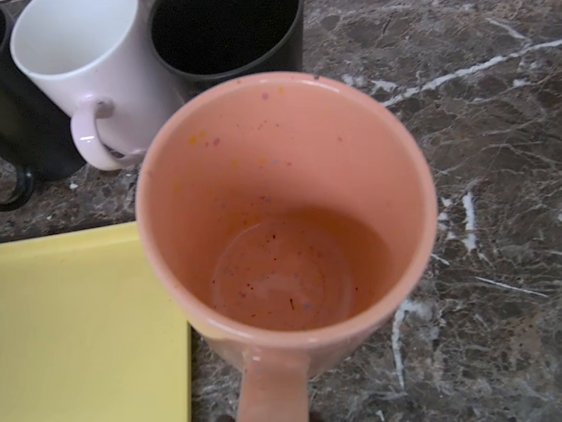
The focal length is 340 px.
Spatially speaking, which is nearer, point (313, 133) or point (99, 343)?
point (313, 133)

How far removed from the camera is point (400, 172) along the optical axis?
110 mm

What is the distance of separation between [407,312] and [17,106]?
29.0cm

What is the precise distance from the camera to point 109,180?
11.24 inches

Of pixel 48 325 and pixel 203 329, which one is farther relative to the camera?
pixel 48 325

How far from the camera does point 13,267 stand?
10.25 inches

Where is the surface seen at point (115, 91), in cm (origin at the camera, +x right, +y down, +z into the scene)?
(-9.9, -6.6, 20.5)

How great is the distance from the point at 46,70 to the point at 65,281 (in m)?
0.137

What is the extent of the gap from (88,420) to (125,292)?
0.079 meters

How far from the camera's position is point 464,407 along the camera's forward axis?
19.0 centimetres

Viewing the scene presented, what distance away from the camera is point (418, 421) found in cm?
19.0

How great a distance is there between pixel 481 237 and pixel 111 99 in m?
0.247

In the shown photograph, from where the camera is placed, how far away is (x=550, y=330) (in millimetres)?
200

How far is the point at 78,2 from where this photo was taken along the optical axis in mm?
227

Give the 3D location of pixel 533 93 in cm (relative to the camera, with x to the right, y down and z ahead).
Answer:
(18.5, -8.0, 26.4)

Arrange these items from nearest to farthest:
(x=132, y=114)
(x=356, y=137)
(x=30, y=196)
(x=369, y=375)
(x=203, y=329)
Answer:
(x=203, y=329) → (x=356, y=137) → (x=369, y=375) → (x=132, y=114) → (x=30, y=196)

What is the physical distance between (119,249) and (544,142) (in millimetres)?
315

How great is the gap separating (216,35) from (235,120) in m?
0.143

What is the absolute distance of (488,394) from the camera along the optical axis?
0.191 m

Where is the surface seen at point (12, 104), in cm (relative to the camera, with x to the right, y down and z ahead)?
(-18.1, -6.6, 22.9)

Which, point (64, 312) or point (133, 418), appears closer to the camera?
point (133, 418)

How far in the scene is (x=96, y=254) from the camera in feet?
0.836

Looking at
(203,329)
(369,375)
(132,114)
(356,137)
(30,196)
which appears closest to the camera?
(203,329)
